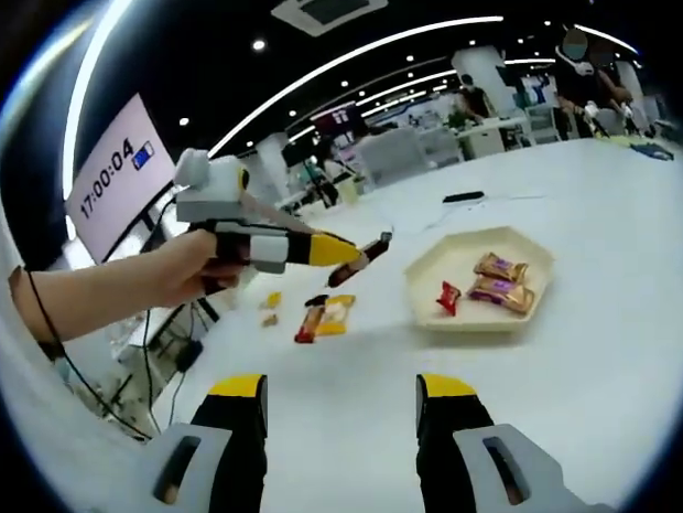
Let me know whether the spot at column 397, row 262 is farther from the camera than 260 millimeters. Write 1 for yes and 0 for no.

1

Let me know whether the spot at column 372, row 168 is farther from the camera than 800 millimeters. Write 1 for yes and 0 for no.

1

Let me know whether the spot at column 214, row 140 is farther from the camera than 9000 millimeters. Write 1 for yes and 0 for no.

0

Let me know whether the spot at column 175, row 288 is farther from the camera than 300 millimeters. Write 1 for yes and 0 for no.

0

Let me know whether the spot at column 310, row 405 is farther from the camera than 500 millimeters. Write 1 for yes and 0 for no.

0

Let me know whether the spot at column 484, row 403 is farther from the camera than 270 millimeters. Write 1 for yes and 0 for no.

0

